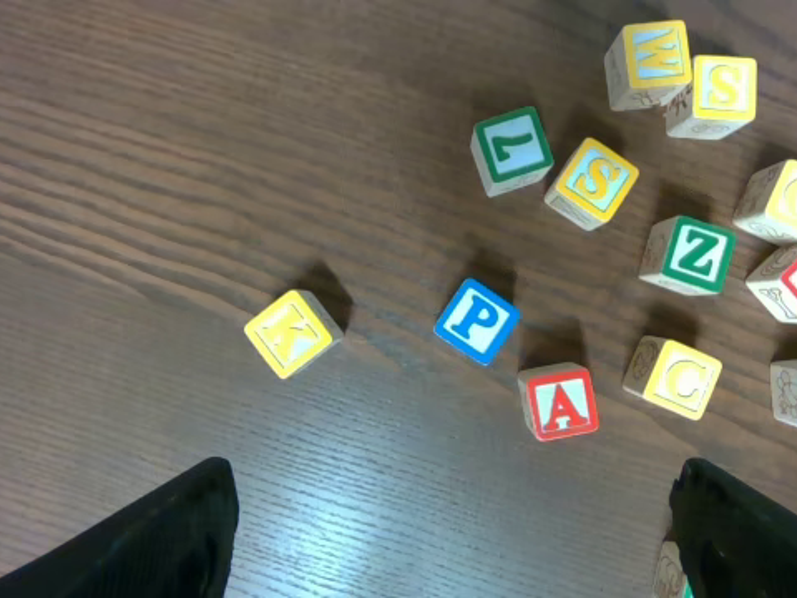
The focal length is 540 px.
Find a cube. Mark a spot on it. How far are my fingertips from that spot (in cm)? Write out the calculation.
Where the fingertips would meet: pixel (445, 490), depth ≈ 9.5 cm
Cube: pixel (510, 148), depth ≈ 24.7 cm
Ahead = object depth − fingertip depth = 24.7 − 9.5 = 15.2 cm
Right of the fingertips ≈ 2.8 cm
Down from the fingertips ≈ -10.3 cm
Straight-line distance = √(ahead² + right² + down²) = √(15.2² + 2.8² + (-10.3)²) = 18.6 cm
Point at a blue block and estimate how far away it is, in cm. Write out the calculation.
Location: (477, 321)
Edge pixels: (450, 304), (506, 341)
Size in pixels = √((506 − 450)² + (341 − 304)²) = 67 px
Real size ≈ 3.0 cm
Depth = focal length × real size ÷ size in pixels = 540 × 3.0 ÷ 67 = 24.2 cm
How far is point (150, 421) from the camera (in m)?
0.271
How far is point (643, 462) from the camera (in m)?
0.277
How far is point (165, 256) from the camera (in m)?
0.273
